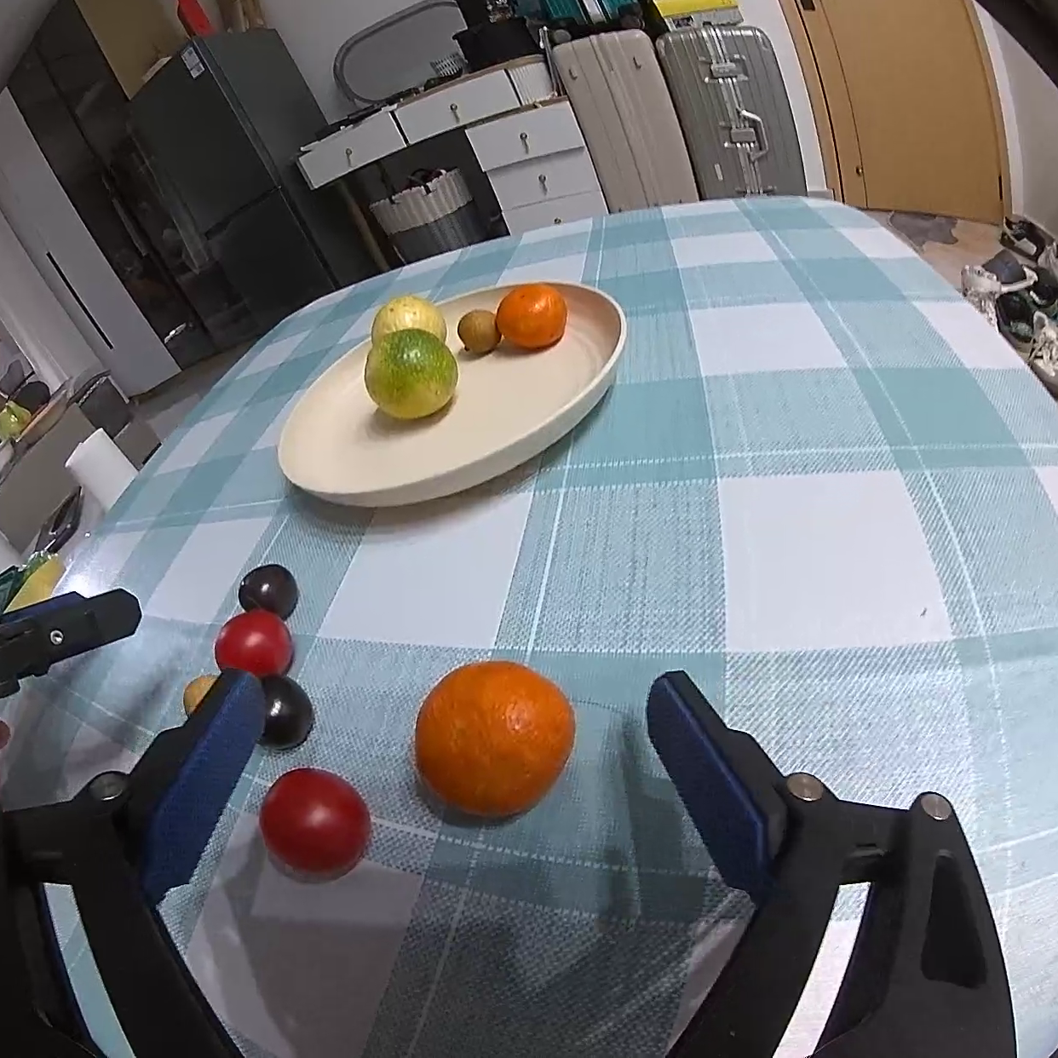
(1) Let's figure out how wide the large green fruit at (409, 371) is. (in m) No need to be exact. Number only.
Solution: 0.05
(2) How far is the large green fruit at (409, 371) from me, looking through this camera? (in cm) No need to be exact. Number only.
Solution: 26
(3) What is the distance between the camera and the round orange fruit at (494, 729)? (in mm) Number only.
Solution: 122
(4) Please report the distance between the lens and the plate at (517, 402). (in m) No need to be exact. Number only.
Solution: 0.27
